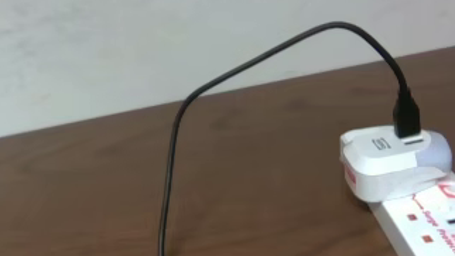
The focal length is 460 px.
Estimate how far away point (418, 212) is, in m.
0.31
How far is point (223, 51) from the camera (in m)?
0.59
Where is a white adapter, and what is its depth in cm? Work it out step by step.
Location: (394, 166)
Edges: (345, 170), (449, 148)
Size in the image = √((449 − 345)² + (170 − 148)²) = 106 px
Physical size ≈ 7.1 cm
Depth = focal length × physical size ÷ size in the image = 460 × 7.1 ÷ 106 = 30.8 cm
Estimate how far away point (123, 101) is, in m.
0.62
